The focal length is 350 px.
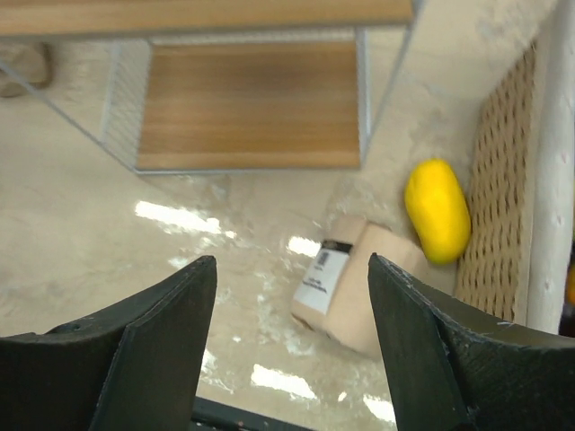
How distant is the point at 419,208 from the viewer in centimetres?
39.0

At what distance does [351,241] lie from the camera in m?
0.33

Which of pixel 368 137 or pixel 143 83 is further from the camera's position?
pixel 143 83

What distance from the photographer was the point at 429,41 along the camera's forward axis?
0.49m

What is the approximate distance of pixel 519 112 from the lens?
1.114 ft

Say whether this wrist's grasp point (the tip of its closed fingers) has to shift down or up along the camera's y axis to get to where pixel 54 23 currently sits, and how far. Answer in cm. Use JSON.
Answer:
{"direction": "up", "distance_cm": 14.4}

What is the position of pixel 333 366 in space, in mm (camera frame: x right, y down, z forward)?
(44, 164, 396)

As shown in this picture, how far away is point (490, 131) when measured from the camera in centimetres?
40.1

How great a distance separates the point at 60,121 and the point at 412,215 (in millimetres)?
490

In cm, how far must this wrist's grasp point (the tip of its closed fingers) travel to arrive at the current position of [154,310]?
7.0

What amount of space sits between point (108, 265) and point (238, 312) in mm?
176

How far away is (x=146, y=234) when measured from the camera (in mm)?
445

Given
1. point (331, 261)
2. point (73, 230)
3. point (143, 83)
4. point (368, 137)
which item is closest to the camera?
point (331, 261)

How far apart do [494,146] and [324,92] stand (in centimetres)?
21.5

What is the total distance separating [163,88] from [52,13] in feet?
0.86

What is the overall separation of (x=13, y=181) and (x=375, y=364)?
523 millimetres

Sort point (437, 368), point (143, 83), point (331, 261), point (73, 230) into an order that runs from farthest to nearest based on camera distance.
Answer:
point (143, 83)
point (73, 230)
point (331, 261)
point (437, 368)

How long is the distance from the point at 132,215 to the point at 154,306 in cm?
40.2

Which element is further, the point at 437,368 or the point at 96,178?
the point at 96,178

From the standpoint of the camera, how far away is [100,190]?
463 millimetres

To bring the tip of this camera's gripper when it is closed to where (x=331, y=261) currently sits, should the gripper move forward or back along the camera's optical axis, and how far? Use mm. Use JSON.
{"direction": "forward", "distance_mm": 179}

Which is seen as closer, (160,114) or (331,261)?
(331,261)

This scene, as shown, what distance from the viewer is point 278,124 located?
457 millimetres

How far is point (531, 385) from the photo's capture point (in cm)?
5.2

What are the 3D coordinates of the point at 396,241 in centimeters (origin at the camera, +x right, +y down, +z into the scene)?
(9.1, 1.9, 31.7)

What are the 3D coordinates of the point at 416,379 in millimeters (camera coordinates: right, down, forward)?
(32, 41, 91)

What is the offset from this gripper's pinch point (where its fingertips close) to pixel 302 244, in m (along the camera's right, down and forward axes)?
(0.011, 0.011, 0.281)
